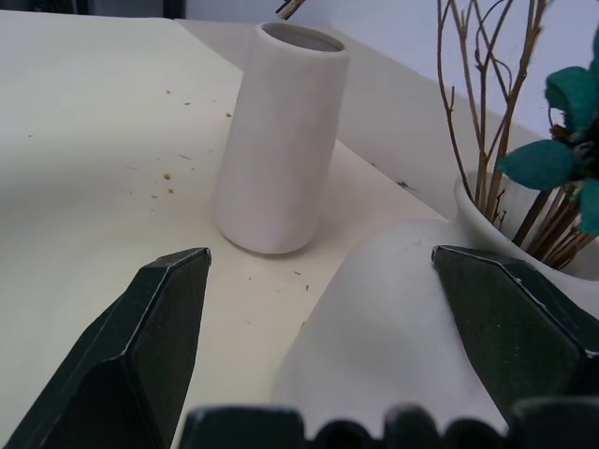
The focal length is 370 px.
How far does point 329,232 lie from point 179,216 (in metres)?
0.120

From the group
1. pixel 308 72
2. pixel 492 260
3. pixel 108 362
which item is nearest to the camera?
pixel 108 362

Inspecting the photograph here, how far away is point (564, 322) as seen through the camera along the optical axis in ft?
0.206

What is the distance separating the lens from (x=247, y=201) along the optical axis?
0.245 metres

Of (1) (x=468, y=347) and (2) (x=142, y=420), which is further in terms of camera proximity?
(1) (x=468, y=347)

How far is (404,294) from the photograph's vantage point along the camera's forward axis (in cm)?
10.4

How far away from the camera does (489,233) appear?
9.9 centimetres

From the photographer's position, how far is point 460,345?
94 mm

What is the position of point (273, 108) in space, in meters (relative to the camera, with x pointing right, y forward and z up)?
(-0.012, 0.208, 0.065)

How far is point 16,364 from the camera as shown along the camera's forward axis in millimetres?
171

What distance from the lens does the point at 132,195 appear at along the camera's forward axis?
0.279 meters

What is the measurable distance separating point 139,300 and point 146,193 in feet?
0.781

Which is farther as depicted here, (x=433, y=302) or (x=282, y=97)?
(x=282, y=97)

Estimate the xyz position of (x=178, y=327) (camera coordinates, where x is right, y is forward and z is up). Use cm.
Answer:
(-2.4, 7.5, -2.1)

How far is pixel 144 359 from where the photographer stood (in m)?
0.061

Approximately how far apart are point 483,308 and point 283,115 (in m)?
0.158

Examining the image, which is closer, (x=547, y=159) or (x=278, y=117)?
(x=547, y=159)

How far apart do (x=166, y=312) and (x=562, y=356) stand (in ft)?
0.228

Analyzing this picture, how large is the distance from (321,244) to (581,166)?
21.1 centimetres

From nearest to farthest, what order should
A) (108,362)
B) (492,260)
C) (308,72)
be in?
(108,362) < (492,260) < (308,72)

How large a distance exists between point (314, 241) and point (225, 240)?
7.1 cm

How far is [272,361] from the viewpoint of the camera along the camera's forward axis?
0.202m

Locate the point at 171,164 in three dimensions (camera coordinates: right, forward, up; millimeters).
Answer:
(-109, 326, 53)
